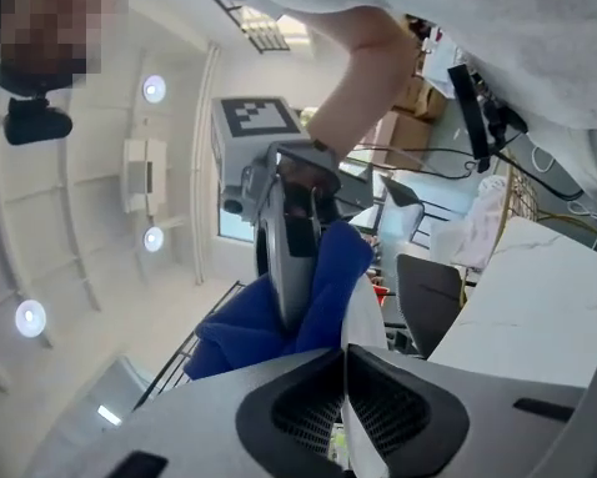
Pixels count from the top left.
Estimate the distance from the camera to point (327, 81). Tell me briefly.
3.4 meters or so.
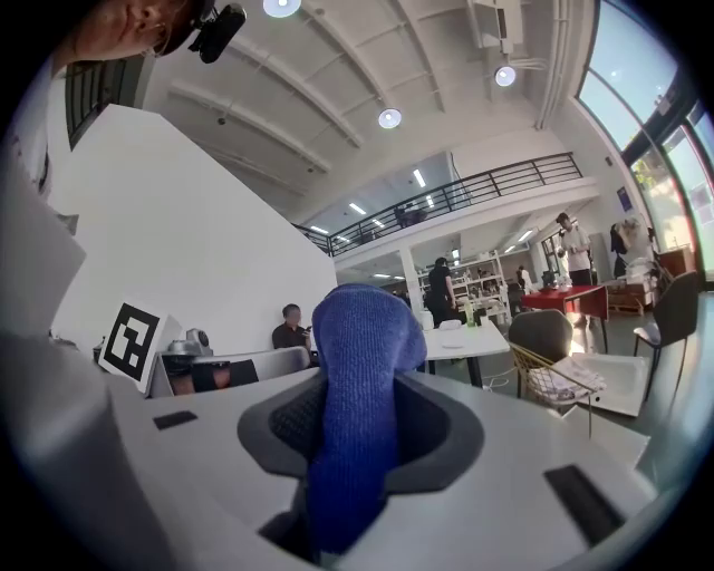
Estimate the distance from the camera to point (470, 191). Tell me briefly.
3.4 meters or so.
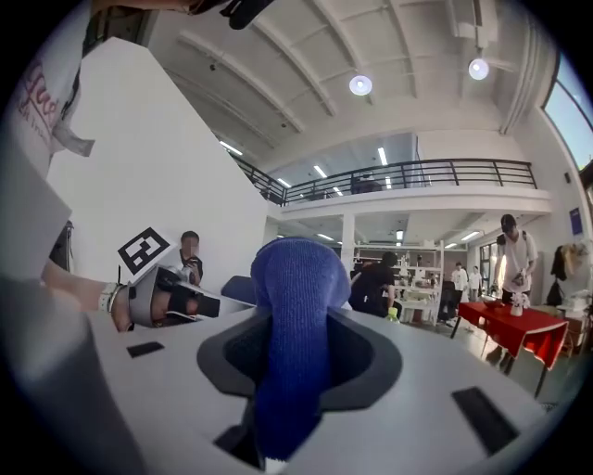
Estimate the distance from the camera to point (202, 240). Tell me briefly.
1.6 meters or so.
